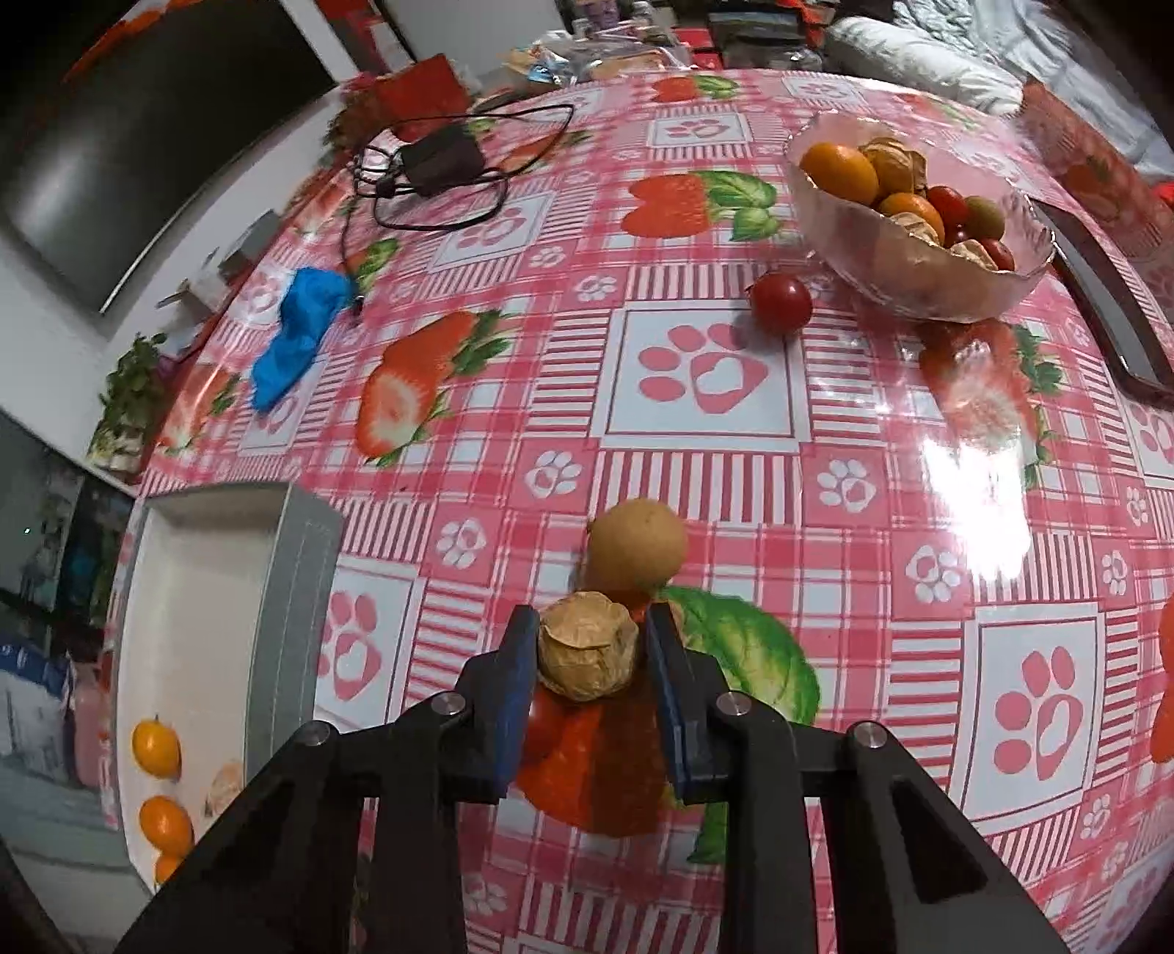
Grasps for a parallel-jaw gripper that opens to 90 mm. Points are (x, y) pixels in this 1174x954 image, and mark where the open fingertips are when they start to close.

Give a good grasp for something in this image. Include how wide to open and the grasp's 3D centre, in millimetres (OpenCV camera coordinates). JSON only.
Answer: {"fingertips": [[568, 599], [713, 507]], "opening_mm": 50, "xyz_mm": [14, 15, 130]}

